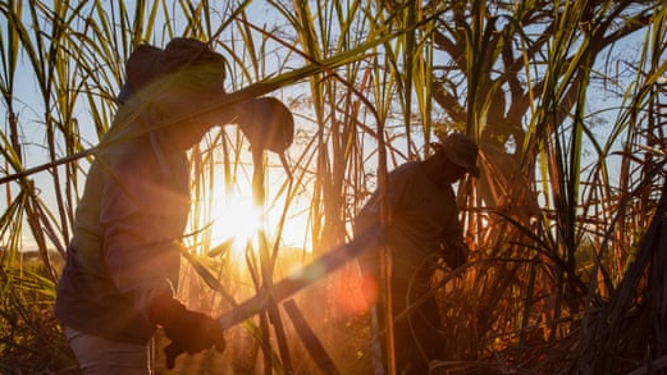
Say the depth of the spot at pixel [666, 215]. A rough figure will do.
The spot at pixel [666, 215] is at a depth of 1.7 m.
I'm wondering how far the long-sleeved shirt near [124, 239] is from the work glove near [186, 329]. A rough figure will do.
The Euclidean distance from the work glove near [186, 329] to the long-sleeved shirt near [124, 239] measures 0.3 m.
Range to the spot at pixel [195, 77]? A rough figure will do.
Looking through the camera, the spot at pixel [195, 77] is about 2.1 m away.
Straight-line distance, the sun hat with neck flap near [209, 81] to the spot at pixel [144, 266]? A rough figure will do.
The real-world distance between the sun hat with neck flap near [209, 81] and the spot at pixel [144, 266] is approximately 0.5 m.
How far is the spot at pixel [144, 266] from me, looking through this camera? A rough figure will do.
The camera's distance to the spot at pixel [144, 266] comes out to 2.0 m.
